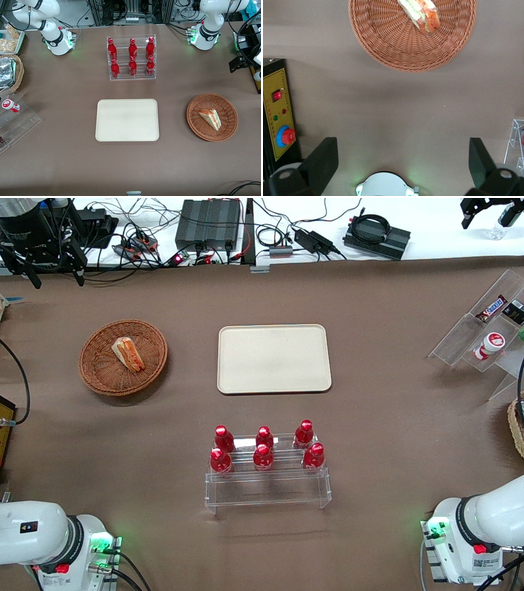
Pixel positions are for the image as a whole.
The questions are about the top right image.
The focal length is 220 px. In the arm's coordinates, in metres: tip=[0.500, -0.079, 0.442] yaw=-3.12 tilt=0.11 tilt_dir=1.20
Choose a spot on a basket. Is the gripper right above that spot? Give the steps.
Basket: at (412, 5)
Spot straight below the gripper: (422, 45)
Error right in the picture ≈ -0.017 m
Error up in the picture ≈ 0.098 m
Picture right, in the arm's axes = (cos(yaw), sin(yaw)) = (cos(-3.12), sin(-3.12)) = (-1.000, -0.022)
Picture up, in the arm's axes = (-sin(yaw), cos(yaw)) = (0.022, -1.000)
Move = error right * picture right + error up * picture up = -0.017 * (-1.000, -0.022) + 0.098 * (0.022, -1.000) = (0.019, -0.098) m
Goal = tip + move = (0.500, -0.079) + (0.019, -0.098) = (0.519, -0.177) m
Distance to move = sqrt(0.019^2 + (-0.098)^2) = 0.100 m
Lined up (within 0.02 m)? 0.100 >= 0.02, so no
